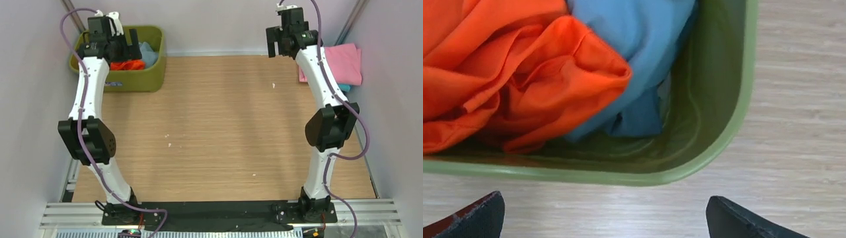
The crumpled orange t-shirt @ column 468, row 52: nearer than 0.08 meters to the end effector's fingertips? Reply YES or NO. NO.
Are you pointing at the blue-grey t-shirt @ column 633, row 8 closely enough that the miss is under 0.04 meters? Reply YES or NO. YES.
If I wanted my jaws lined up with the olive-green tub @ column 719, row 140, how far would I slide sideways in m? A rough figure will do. Right: 0.07 meters.
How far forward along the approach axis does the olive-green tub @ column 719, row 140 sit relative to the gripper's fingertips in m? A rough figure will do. 0.07 meters.
